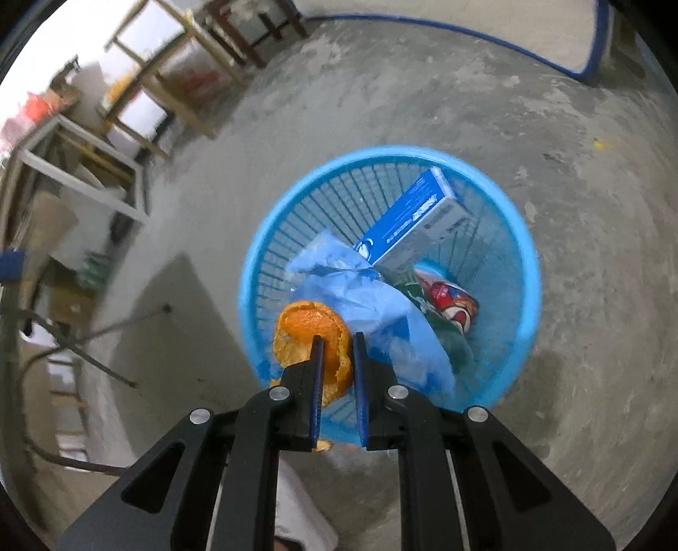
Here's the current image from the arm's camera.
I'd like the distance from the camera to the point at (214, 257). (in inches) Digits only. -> 23.5
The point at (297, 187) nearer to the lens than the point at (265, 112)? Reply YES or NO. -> YES.
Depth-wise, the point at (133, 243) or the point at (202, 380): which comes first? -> point at (202, 380)
